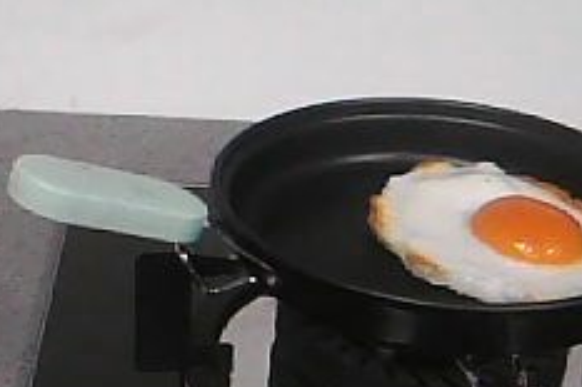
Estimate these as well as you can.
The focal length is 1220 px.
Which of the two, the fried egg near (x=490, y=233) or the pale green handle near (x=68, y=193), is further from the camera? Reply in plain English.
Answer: In this photo, of the fried egg near (x=490, y=233) and the pale green handle near (x=68, y=193), the more distant one is the fried egg.
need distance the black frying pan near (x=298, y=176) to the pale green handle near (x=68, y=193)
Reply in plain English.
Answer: Going straight from the black frying pan near (x=298, y=176) to the pale green handle near (x=68, y=193) covers 15.0 centimeters.
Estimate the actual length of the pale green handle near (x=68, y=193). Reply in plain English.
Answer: Judging from the image, the pale green handle near (x=68, y=193) is about 6.3 centimeters long.
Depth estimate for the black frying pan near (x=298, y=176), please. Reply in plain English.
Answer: The depth of the black frying pan near (x=298, y=176) is 49.1 centimeters.
